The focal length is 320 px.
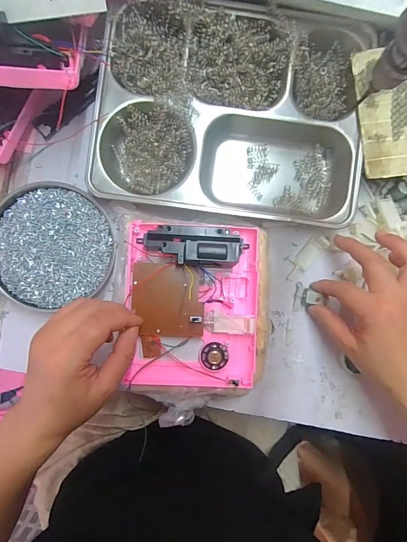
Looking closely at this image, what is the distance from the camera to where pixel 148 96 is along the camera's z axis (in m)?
0.336

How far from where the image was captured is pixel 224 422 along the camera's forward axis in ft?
1.421

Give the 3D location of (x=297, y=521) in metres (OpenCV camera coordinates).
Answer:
(0.118, 0.318, 0.406)

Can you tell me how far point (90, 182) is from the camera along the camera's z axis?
330 millimetres

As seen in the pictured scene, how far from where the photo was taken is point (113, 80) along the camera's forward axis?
0.340 m

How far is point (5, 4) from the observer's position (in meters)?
0.272

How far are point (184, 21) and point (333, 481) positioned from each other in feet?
3.345

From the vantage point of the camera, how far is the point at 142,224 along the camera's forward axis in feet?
1.077

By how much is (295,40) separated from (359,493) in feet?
3.406

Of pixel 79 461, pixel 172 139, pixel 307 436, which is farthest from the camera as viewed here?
pixel 307 436

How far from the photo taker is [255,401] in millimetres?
365

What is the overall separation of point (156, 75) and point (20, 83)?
0.425 ft

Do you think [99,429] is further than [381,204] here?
Yes

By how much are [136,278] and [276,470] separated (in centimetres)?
31.5

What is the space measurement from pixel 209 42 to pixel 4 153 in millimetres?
237

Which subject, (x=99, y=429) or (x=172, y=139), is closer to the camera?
(x=172, y=139)

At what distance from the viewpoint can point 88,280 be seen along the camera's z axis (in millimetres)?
343

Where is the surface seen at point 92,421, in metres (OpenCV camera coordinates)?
(-0.142, 0.192, 0.402)

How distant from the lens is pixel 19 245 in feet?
1.087

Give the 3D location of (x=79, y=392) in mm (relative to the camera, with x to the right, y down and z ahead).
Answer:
(-99, 96, 250)

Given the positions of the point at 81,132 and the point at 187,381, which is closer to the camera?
the point at 187,381

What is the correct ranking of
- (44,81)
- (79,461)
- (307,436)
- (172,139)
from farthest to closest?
(307,436) → (79,461) → (172,139) → (44,81)

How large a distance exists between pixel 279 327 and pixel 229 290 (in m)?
0.084
